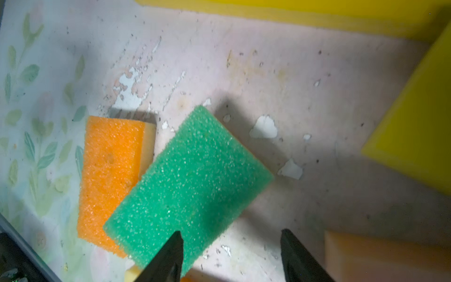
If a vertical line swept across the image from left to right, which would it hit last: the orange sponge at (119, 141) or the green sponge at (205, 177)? the green sponge
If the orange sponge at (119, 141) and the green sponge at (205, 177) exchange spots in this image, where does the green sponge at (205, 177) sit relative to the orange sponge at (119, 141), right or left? left
